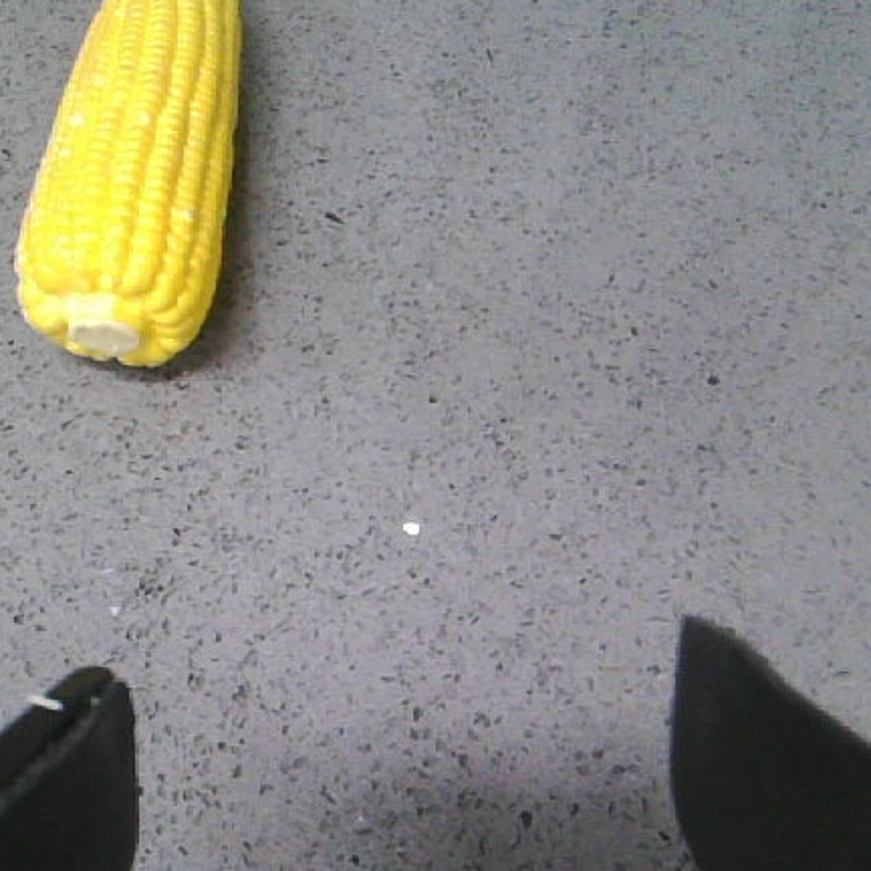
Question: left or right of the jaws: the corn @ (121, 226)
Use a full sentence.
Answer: For alignment with the corn @ (121, 226), the direction of travel is left.

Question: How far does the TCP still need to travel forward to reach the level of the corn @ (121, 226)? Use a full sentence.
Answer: Depth-wise, along the approach, the corn @ (121, 226) lies in front of the fingers by 6.1 inches.

